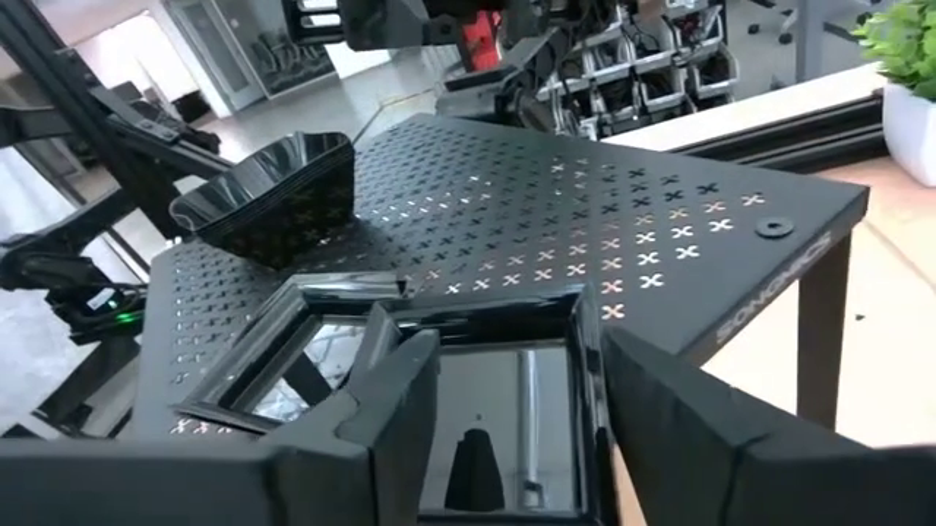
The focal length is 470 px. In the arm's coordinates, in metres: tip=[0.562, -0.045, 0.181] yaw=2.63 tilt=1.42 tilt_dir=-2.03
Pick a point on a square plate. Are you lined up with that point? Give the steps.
Square plate: at (503, 402)
Where the gripper would land if it went straight down: (534, 391)
Gap right in the picture: about -0.008 m
Gap up in the picture: about -0.001 m
Picture right, in the arm's axes = (cos(yaw), sin(yaw)) = (cos(2.63), sin(2.63)) = (-0.872, 0.490)
Picture up, in the arm's axes = (-sin(yaw), cos(yaw)) = (-0.490, -0.872)
Move = gap right * picture right + gap up * picture up = -0.008 * (-0.872, 0.490) + (-0.001) * (-0.490, -0.872) = (0.007, -0.003) m
Target = tip + move = (0.562, -0.045) + (0.007, -0.003) = (0.569, -0.048) m
Length of the move = sqrt(0.007^2 + (-0.003)^2) = 0.008 m
Lined up (within 0.02 m)? 0.008 < 0.02, so yes
